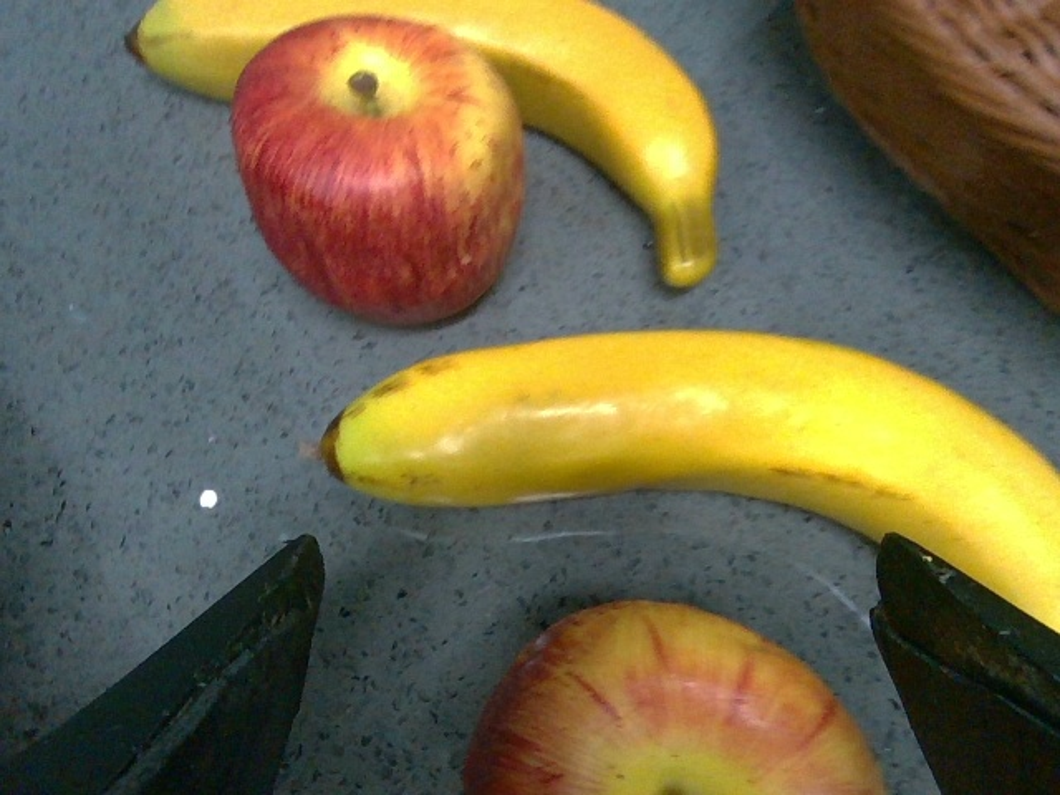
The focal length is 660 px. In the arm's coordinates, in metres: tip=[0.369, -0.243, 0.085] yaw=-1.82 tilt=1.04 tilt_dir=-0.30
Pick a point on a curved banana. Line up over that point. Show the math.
Curved banana: at (593, 83)
Spot straight below the gripper: (537, 631)
Gap right in the image ~ 0.011 m
Gap up in the image ~ 0.150 m
Image right, in the arm's axes = (cos(yaw), sin(yaw)) = (cos(-1.82), sin(-1.82)) = (-0.247, -0.969)
Image up, in the arm's axes = (-sin(yaw), cos(yaw)) = (0.969, -0.247)
Move = gap right * image right + gap up * image up = 0.011 * (-0.247, -0.969) + 0.150 * (0.969, -0.247) = (0.143, -0.048) m
New position = tip + move = (0.369, -0.243) + (0.143, -0.048) = (0.512, -0.291) m
Length of the move = sqrt(0.143**2 + (-0.048)**2) = 0.151 m
Lined up before moving (within 0.02 m)? 0.151 >= 0.02, so no
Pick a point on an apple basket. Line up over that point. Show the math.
Apple basket: at (951, 81)
Spot straight below the gripper: (537, 631)
Gap right in the image ~ 0.103 m
Gap up in the image ~ 0.133 m
Image right, in the arm's axes = (cos(yaw), sin(yaw)) = (cos(-1.82), sin(-1.82)) = (-0.247, -0.969)
Image up, in the arm's axes = (-sin(yaw), cos(yaw)) = (0.969, -0.247)
Move = gap right * image right + gap up * image up = 0.103 * (-0.247, -0.969) + 0.133 * (0.969, -0.247) = (0.103, -0.133) m
New position = tip + move = (0.369, -0.243) + (0.103, -0.133) = (0.472, -0.376) m
Length of the move = sqrt(0.103**2 + (-0.133)**2) = 0.168 m
Lined up before moving (within 0.02 m)? 0.168 >= 0.02, so no
